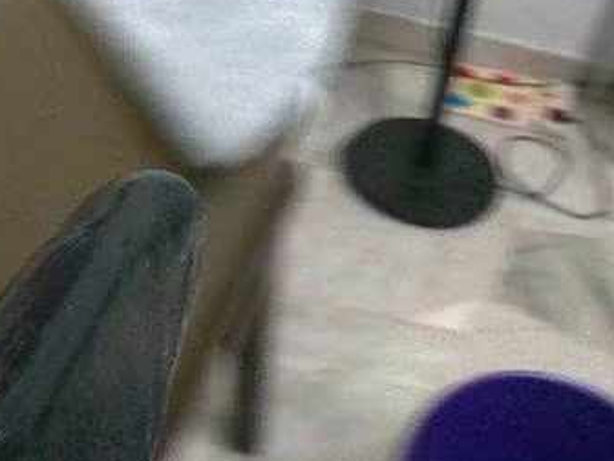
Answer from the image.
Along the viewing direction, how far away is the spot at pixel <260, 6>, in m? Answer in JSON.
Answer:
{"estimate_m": 0.313}
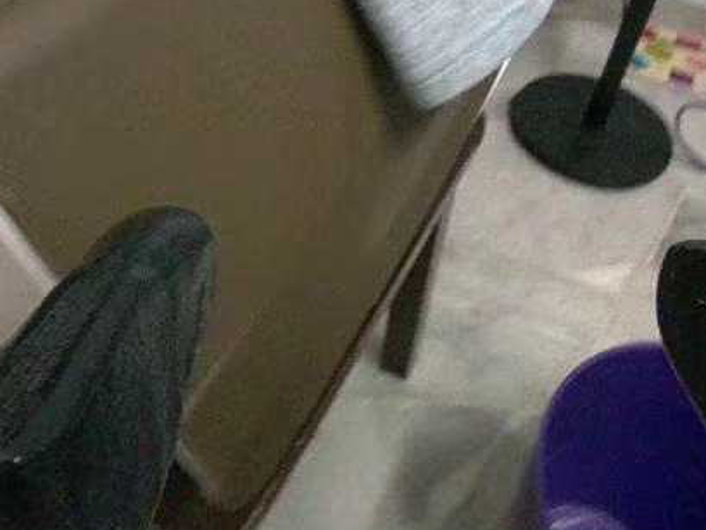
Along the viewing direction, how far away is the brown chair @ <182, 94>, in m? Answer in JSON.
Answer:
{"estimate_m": 0.189}
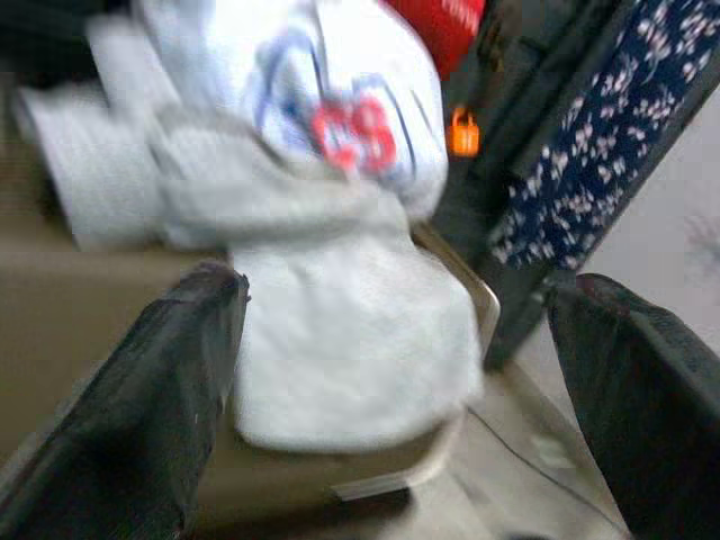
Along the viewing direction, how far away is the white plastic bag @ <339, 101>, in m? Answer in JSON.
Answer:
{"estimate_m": 0.372}
